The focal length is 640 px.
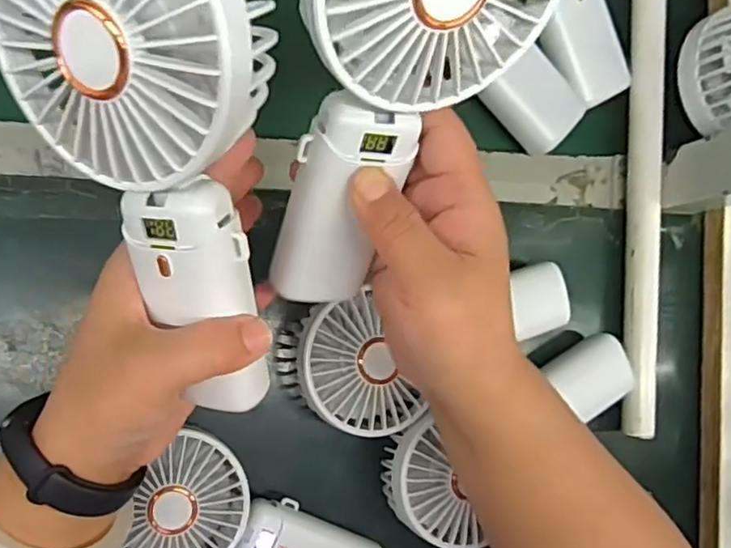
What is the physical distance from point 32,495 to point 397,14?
0.727 feet

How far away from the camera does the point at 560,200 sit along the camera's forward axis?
47.7 cm

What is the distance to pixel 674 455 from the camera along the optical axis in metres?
0.50

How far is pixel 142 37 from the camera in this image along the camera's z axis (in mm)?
184

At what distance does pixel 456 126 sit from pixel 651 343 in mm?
263

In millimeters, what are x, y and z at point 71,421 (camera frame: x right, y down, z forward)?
(-117, 58, 233)

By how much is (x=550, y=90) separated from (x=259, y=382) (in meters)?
0.30

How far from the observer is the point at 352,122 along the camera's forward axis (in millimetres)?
255

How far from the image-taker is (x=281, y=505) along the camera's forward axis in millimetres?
370

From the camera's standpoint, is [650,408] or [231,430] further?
[650,408]

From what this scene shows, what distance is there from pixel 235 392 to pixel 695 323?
37.9 cm

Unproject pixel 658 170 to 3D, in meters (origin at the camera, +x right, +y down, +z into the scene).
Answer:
(0.185, -0.063, 0.472)

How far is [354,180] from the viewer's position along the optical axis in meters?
0.26

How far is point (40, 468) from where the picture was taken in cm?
23.3

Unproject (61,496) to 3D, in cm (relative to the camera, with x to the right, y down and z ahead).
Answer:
(-12.6, 9.2, 23.9)

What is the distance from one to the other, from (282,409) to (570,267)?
216mm

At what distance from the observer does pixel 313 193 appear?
27.1 cm

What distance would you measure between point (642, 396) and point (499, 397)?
22.4 cm

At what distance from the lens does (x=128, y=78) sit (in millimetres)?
185
